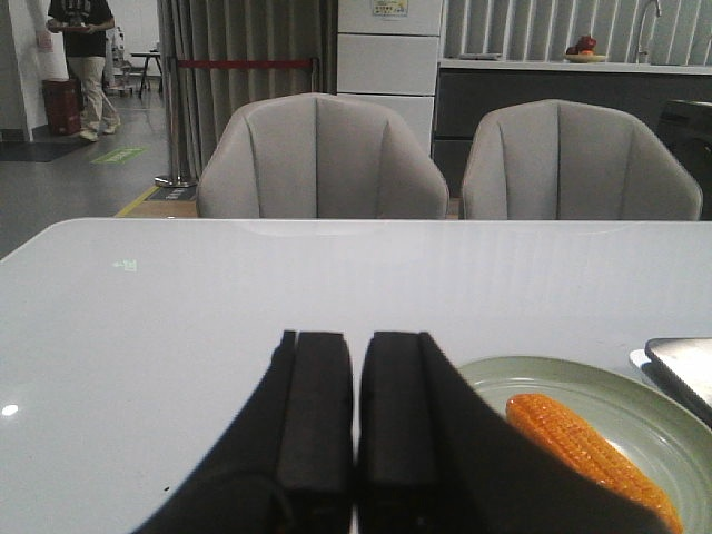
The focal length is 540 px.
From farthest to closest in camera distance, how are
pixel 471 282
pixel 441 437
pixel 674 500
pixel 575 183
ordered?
pixel 575 183 > pixel 471 282 > pixel 674 500 > pixel 441 437

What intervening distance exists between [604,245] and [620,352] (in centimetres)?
32.1

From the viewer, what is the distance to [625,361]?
502 mm

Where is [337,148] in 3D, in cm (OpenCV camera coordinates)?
(-4.1, -19.8, 115.2)

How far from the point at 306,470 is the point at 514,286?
615mm

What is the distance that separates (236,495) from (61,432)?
15.69 inches

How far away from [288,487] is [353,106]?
1.138 m

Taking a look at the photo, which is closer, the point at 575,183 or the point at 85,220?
the point at 85,220

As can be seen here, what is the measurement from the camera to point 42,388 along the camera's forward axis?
0.444m

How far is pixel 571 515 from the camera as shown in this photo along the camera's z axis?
0.201ft

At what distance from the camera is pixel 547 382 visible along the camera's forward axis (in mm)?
443

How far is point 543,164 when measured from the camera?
1.196 meters

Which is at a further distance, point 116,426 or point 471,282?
point 471,282

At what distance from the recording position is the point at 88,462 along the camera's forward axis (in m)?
0.369

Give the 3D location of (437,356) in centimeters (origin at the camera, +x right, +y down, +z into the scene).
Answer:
(1.5, 2.2, 10.3)

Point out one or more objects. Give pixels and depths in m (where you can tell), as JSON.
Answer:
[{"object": "corn", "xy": [584, 451], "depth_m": 0.326}, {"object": "person", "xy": [81, 61]}, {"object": "plate", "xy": [601, 384], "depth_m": 0.430}]

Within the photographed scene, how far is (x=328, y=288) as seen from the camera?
63.8cm

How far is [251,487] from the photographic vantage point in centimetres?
6.7
